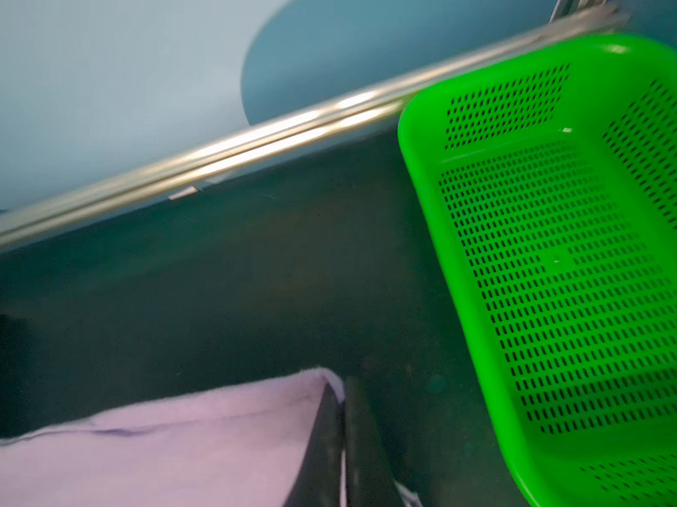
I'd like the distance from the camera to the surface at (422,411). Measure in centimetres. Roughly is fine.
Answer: 29
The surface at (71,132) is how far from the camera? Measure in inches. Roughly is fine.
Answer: 13
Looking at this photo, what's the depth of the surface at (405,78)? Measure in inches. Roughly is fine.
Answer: 14
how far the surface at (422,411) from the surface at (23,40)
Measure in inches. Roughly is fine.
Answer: 20
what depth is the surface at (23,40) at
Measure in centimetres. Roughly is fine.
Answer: 26
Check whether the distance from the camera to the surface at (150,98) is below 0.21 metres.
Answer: Nope.
